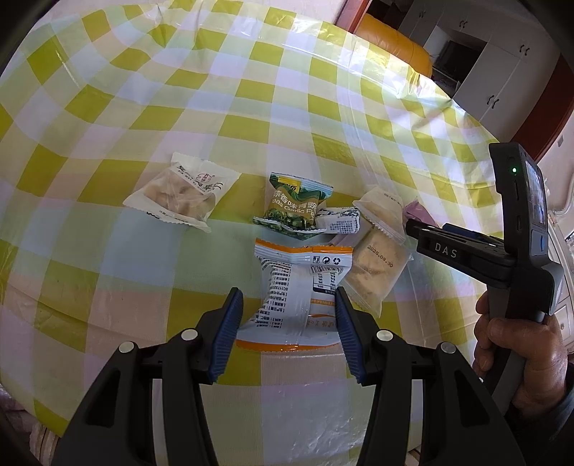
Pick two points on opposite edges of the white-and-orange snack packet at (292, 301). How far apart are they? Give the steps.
Physical size ~ 5.9 cm
Edges: (286, 351), (300, 247)
Apparent size = sqrt((300 - 286)**2 + (351 - 247)**2) = 105 px
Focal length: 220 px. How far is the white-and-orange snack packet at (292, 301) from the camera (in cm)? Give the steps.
Distance from the camera = focal length * physical size / apparent size = 220 * 5.9 / 105 = 12.4 cm
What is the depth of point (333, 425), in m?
0.100
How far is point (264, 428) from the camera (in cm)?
9.1
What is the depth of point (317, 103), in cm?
30.8
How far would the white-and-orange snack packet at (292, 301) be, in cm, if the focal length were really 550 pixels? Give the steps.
Distance from the camera = focal length * physical size / apparent size = 550 * 5.9 / 105 = 30.9 cm
